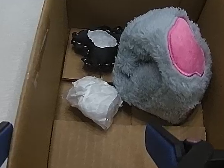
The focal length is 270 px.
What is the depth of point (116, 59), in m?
0.21
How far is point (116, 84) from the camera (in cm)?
21.1
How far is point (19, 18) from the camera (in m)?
0.31
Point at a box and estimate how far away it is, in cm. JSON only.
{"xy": [101, 159], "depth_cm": 19.8}
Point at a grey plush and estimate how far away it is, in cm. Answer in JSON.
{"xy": [162, 71], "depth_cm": 17.0}
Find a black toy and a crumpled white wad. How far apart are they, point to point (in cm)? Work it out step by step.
Black toy: pixel (96, 52), depth ≈ 23.2 cm
Crumpled white wad: pixel (94, 100), depth ≈ 19.5 cm
Difference across the image ≈ 3.7 cm
Depth difference = 23.2 - 19.5 = 3.7 cm
Straight-line distance = sqrt(difference across the image^2 + depth difference^2) = sqrt(3.7^2 + 3.7^2) = 5.2 cm
